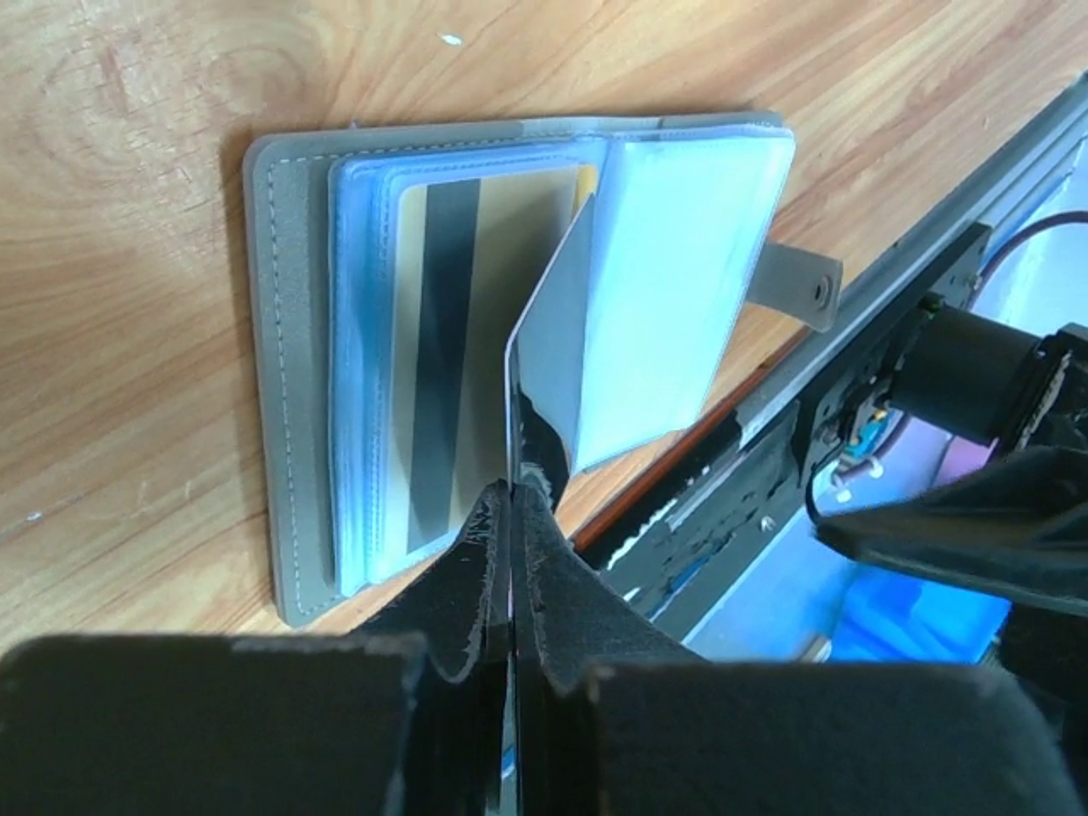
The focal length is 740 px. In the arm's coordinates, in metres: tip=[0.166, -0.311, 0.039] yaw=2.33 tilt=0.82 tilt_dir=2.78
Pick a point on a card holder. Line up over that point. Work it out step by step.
Card holder: at (294, 374)
Spot straight below the gripper: (435, 449)
Error right in the picture ~ -0.030 m
Error up in the picture ~ 0.030 m
Picture right, in the arm's axes = (cos(yaw), sin(yaw)) = (cos(2.33), sin(2.33)) = (-0.688, 0.725)
Picture up, in the arm's axes = (-sin(yaw), cos(yaw)) = (-0.725, -0.688)
Move = error right * picture right + error up * picture up = -0.030 * (-0.688, 0.725) + 0.030 * (-0.725, -0.688) = (-0.001, -0.042) m
Goal = tip + move = (0.166, -0.311) + (-0.001, -0.042) = (0.165, -0.353) m
Distance to move = sqrt((-0.001)**2 + (-0.042)**2) = 0.042 m
Lined up before the move (within 0.02 m)? 0.042 >= 0.02, so no
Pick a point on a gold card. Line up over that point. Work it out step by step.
Gold card: at (417, 340)
Spot straight below the gripper: (435, 449)
Error right in the picture ~ -0.004 m
Error up in the picture ~ 0.028 m
Picture right, in the arm's axes = (cos(yaw), sin(yaw)) = (cos(2.33), sin(2.33)) = (-0.688, 0.725)
Picture up, in the arm's axes = (-sin(yaw), cos(yaw)) = (-0.725, -0.688)
Move = error right * picture right + error up * picture up = -0.004 * (-0.688, 0.725) + 0.028 * (-0.725, -0.688) = (-0.018, -0.022) m
Goal = tip + move = (0.166, -0.311) + (-0.018, -0.022) = (0.148, -0.333) m
Distance to move = sqrt((-0.018)**2 + (-0.022)**2) = 0.028 m
Lined up before the move (within 0.02 m)? 0.028 >= 0.02, so no
